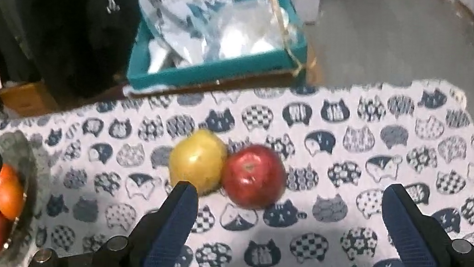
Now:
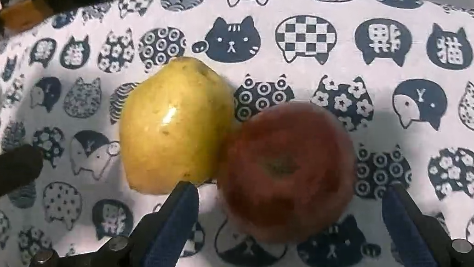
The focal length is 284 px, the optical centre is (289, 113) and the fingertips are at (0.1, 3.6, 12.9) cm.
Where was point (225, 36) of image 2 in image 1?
[215, 119]
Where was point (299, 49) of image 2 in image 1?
[254, 123]
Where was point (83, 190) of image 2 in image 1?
[137, 206]
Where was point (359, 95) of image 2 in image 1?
[286, 143]
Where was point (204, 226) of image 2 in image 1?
[213, 213]
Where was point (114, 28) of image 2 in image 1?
[147, 115]
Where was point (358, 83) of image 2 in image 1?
[286, 137]
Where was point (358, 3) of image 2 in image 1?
[283, 96]
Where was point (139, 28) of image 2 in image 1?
[165, 115]
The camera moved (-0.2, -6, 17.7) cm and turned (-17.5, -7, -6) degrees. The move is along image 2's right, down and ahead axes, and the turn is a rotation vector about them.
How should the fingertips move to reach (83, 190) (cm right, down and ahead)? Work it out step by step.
Match in image 1: (137, 206)
Lens distortion: too large to triangulate
Depth ~ 16.6 cm
Right of the camera ~ -15.3 cm
Down from the camera ~ 5.7 cm
From the fingertips = (right, down, depth) - fingertips = (-15.3, 5.7, 16.6) - (0.1, 3.6, 12.9) = (-15.4, 2.1, 3.7) cm
Between the fingers? no
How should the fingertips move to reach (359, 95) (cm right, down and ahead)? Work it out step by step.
Match in image 1: (286, 143)
Lens distortion: small
Corrected for the turn = (286, 143) rotated by (17.5, 7, 6) degrees = (323, 57)
Shift in y = 57 - 95 = -38 px
Pixels from centre = 57 - 113 = -56 px
Depth = (focal length * move down - pixels from centre * move ahead) / shift = (284 * (-6) - (-56) * 17.7) / (-38) = (-1704 - (-991.2)) / (-38) = -712.8 / (-38) = 18.8 cm
Right of the camera = (x - centre x) * depth / focal length = (359 - 289) * 18.8 / 284 = 4.6 cm
Down from the camera = (y - centre y) * depth / focal length = (95 - 113) * 18.8 / 284 = -1.2 cm
From the fingertips = (right, down, depth) - fingertips = (4.6, -1.2, 18.8) - (0.1, 3.6, 12.9) = (4.5, -4.8, 5.9) cm
Between the fingers? no
